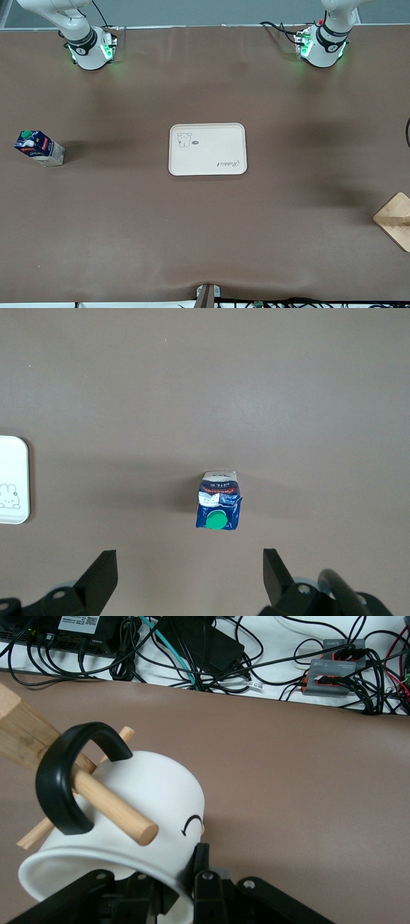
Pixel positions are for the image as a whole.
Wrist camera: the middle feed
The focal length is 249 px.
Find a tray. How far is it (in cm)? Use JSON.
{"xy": [11, 482], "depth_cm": 61.1}
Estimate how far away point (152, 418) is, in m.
0.587
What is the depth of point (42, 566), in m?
0.647
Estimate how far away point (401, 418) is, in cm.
56.4
